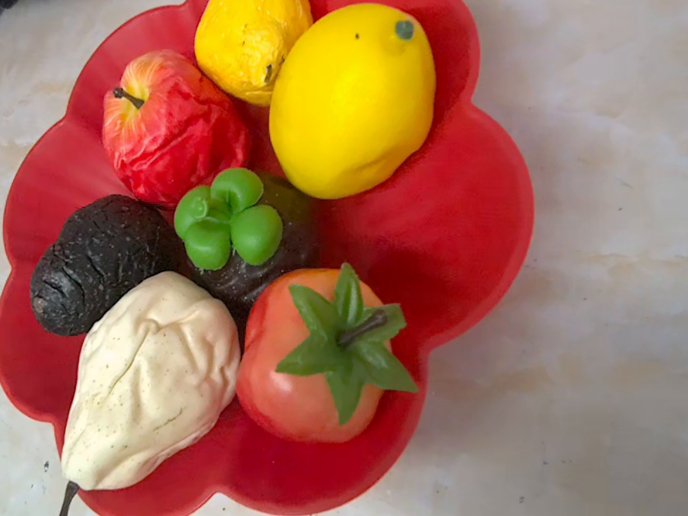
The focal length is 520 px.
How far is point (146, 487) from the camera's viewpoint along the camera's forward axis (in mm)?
197

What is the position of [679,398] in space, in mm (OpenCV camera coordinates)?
(110, 46, 211)

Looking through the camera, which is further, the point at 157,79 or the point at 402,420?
the point at 157,79

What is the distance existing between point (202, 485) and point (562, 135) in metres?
0.202

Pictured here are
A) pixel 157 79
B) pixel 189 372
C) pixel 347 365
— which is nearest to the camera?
pixel 347 365

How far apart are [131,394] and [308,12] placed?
0.180m

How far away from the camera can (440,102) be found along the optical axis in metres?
0.220

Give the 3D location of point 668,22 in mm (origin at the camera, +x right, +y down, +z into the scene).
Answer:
(128, -90, 258)

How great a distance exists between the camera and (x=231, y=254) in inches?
8.34

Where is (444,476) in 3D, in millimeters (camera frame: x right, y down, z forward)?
(36, 80, 218)

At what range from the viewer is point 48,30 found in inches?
15.17

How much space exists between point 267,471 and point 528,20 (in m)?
0.224

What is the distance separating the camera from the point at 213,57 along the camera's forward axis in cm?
24.3

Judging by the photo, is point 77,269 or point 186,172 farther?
point 186,172

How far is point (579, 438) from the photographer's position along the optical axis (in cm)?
21.3

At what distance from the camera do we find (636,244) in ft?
0.757

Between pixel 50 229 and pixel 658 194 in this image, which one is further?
pixel 50 229

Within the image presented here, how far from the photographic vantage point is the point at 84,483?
18.4 centimetres

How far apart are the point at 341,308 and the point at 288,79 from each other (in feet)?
0.295

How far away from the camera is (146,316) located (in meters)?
0.195

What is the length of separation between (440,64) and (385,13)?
3.9 centimetres

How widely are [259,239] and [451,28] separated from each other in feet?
0.352

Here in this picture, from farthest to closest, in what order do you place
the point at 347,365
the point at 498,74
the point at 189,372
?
the point at 498,74, the point at 189,372, the point at 347,365
